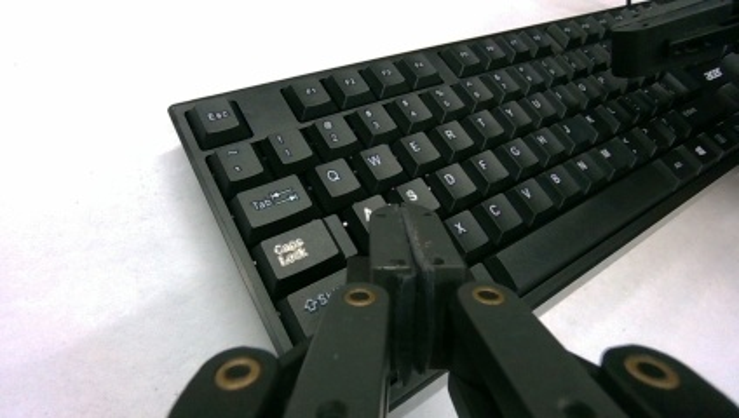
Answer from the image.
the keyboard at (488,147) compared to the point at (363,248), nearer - The point at (363,248)
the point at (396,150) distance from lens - 15.3 centimetres
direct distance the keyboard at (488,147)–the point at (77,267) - 16.1 centimetres
